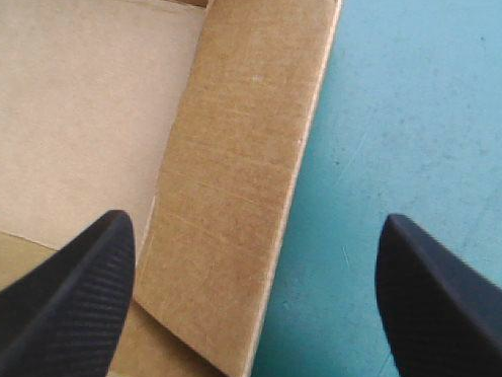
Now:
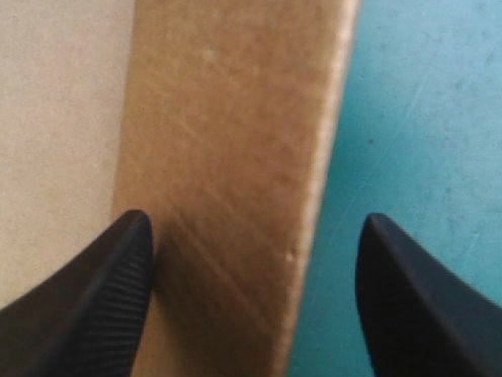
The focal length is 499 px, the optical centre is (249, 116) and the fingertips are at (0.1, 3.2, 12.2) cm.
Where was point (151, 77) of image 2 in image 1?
[208, 95]
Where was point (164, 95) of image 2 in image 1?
[220, 101]
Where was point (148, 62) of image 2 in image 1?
[205, 88]
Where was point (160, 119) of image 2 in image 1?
[216, 113]
